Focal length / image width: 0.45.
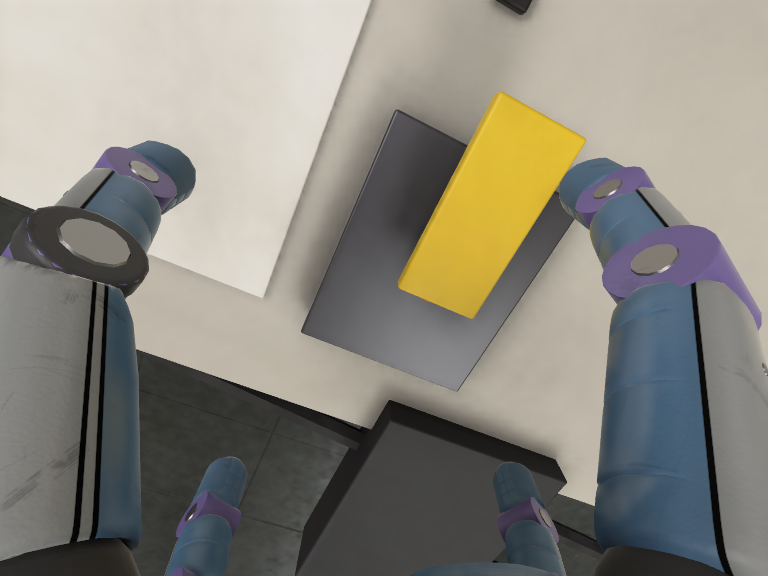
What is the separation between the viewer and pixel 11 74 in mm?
218

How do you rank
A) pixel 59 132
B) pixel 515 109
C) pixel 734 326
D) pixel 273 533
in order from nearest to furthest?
pixel 734 326 → pixel 515 109 → pixel 59 132 → pixel 273 533

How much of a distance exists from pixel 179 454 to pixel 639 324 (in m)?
1.693

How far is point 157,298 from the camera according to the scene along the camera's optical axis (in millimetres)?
282

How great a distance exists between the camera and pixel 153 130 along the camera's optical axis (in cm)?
23.1

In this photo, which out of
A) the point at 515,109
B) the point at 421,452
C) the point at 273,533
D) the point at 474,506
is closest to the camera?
the point at 515,109

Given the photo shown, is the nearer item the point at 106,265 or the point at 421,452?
the point at 106,265

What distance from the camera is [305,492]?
58.68 inches

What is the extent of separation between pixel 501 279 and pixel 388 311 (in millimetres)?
80

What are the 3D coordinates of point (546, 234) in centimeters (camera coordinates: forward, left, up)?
(23.3, -10.4, 3.4)

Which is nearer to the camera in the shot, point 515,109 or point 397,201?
point 515,109

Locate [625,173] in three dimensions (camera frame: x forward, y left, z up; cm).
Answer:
(10.8, -7.2, 3.4)

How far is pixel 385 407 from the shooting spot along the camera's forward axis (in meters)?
0.324

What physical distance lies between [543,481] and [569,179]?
0.304 meters

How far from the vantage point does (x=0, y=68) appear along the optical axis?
0.217 m

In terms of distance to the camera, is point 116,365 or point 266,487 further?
point 266,487

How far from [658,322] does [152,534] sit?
7.033 feet

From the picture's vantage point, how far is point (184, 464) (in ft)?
4.664

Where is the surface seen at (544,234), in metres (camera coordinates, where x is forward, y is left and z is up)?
(0.233, -0.103, 0.034)

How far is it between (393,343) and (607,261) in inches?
7.34

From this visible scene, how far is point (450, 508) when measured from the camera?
345 mm

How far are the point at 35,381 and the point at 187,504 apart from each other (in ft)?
6.150

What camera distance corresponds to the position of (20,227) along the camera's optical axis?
0.066 m
